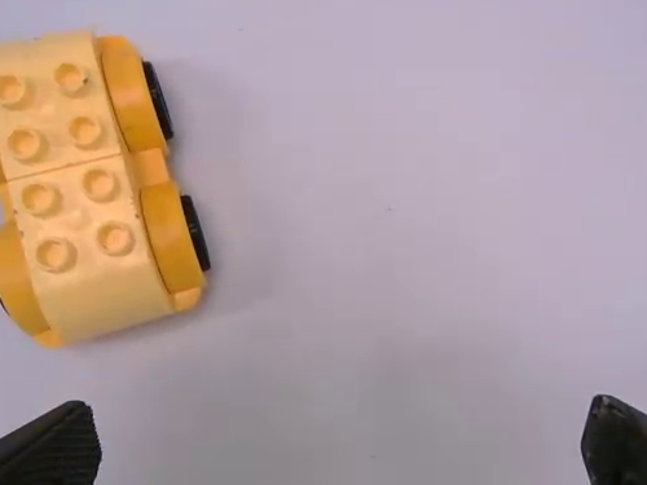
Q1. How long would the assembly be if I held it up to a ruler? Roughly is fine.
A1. 9 cm

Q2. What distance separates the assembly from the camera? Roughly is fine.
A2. 14 cm

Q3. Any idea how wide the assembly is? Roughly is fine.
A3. 5 cm

